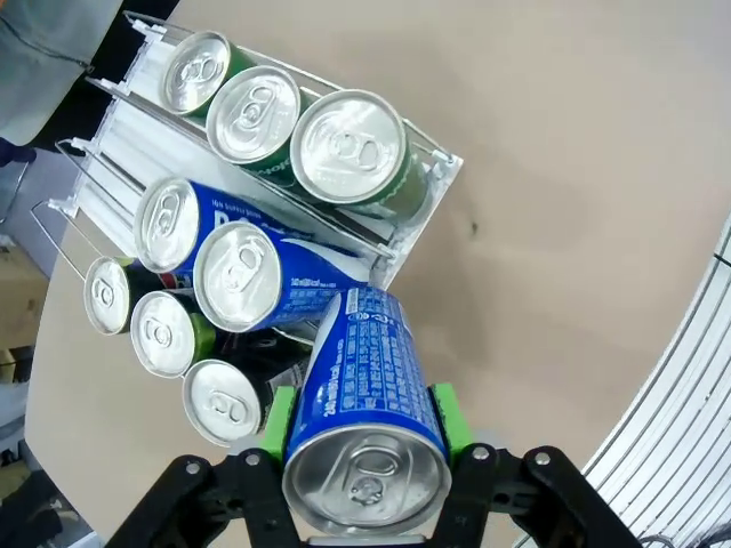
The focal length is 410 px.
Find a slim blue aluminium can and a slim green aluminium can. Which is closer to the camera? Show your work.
Slim blue aluminium can: pixel (367, 468), depth ≈ 10.7 cm
Slim green aluminium can: pixel (354, 160), depth ≈ 17.3 cm
Depths: 10.7 < 17.3
Closer: slim blue aluminium can
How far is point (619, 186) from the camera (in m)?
0.270
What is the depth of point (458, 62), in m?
0.295
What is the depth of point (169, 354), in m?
0.220
